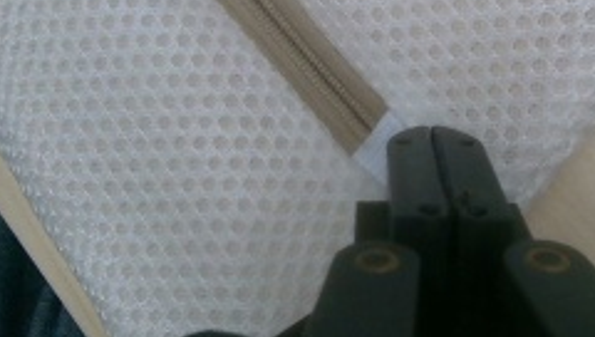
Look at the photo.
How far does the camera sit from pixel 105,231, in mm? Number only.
107
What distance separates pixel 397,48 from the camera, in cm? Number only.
9.5
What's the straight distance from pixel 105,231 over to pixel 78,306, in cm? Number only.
4.0
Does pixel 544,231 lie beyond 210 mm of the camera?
No.
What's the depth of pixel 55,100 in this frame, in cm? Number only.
11.2
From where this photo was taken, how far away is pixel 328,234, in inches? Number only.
3.7
